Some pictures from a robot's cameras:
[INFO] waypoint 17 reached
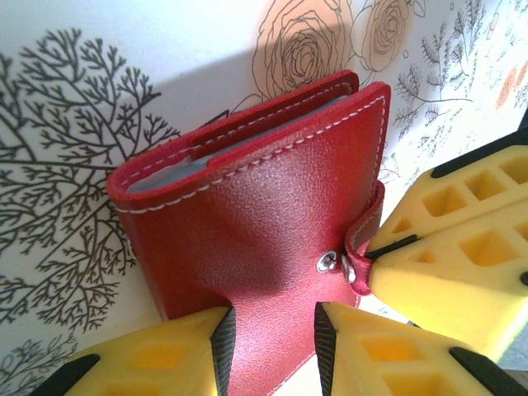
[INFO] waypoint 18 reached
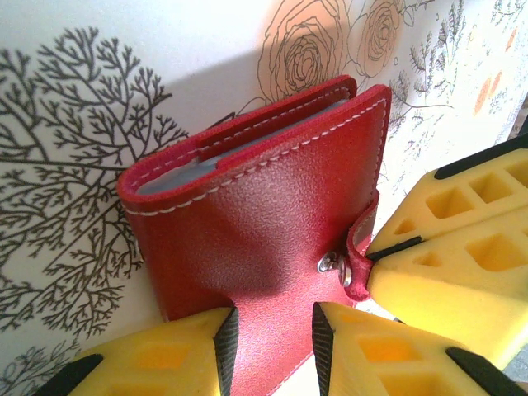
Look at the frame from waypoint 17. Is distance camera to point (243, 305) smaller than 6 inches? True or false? true
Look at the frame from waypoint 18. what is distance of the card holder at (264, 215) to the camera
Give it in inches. 3.0 inches
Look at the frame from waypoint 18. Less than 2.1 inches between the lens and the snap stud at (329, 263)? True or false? false
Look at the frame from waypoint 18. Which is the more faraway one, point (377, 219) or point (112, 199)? point (377, 219)
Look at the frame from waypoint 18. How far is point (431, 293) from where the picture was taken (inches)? 3.2 inches
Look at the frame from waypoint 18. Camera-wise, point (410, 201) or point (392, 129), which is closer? point (410, 201)
